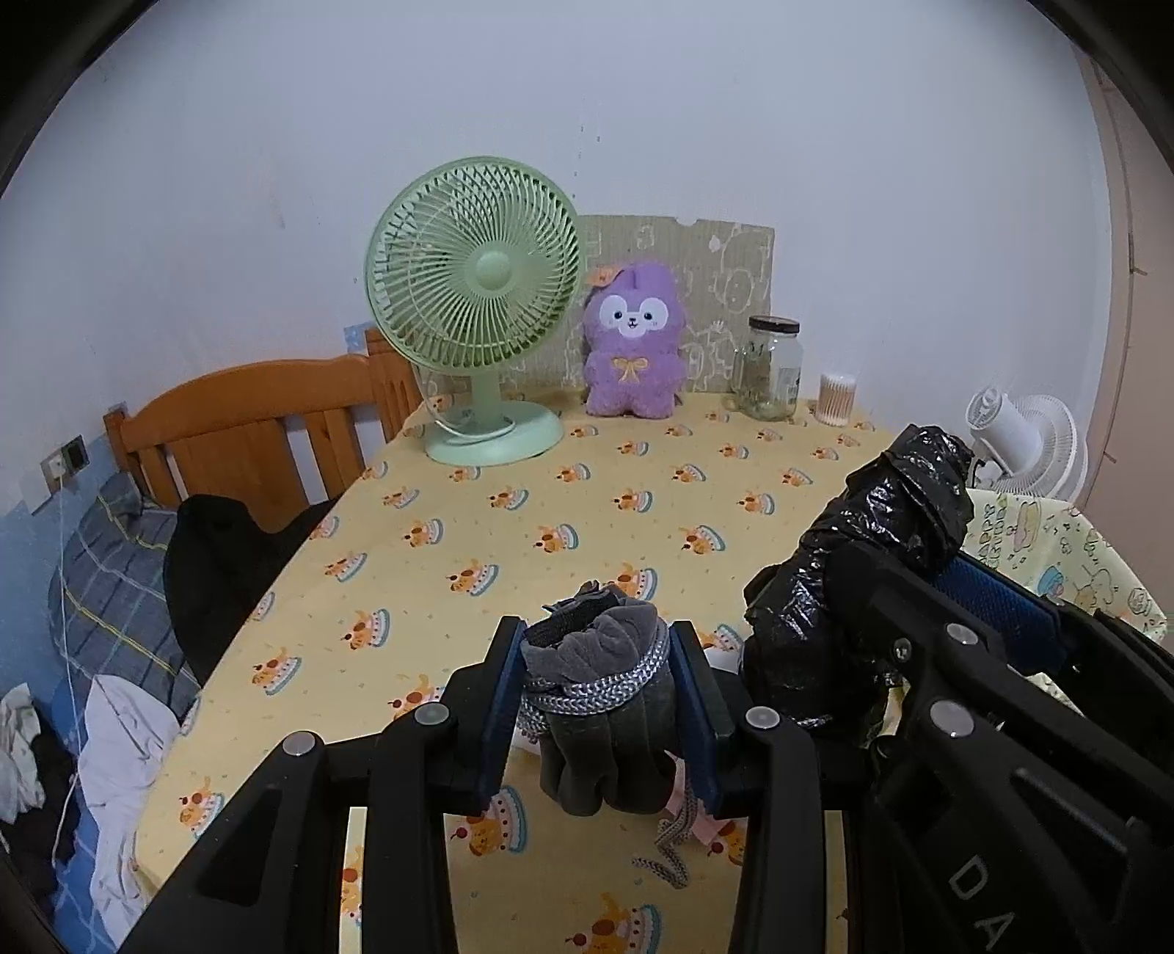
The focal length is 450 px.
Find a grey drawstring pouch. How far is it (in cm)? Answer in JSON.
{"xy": [601, 704], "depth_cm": 9.3}
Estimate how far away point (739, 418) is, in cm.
60.2
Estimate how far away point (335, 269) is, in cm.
57.1
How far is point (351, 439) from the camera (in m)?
0.71
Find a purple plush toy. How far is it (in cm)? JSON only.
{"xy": [633, 319], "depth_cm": 56.2}
